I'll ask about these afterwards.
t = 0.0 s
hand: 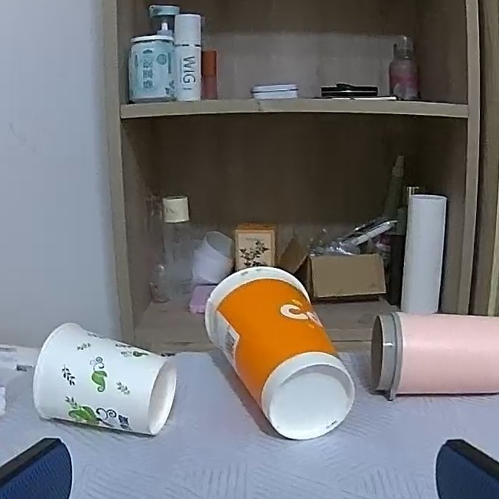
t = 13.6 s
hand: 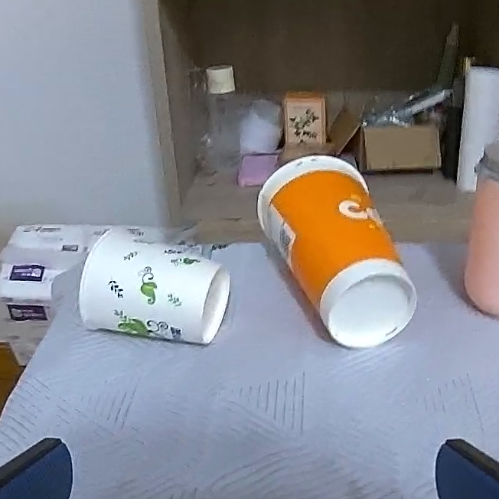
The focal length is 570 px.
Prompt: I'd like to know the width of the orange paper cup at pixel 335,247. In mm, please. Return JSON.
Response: {"value_mm": 71}

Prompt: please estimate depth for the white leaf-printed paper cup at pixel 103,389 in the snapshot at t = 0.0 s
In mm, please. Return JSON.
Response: {"value_mm": 357}

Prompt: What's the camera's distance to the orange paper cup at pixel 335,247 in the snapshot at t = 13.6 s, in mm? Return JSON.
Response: {"value_mm": 353}

